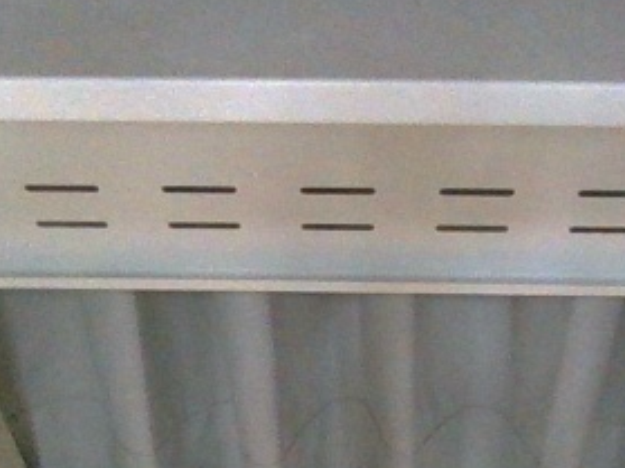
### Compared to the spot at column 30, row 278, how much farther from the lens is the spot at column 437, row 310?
about 4.8 inches

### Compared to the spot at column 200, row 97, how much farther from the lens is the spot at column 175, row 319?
about 14.1 inches

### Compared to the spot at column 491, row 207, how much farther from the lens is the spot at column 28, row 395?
about 6.9 inches

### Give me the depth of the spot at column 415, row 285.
about 22.5 inches

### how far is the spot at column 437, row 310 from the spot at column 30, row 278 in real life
about 12.3 inches

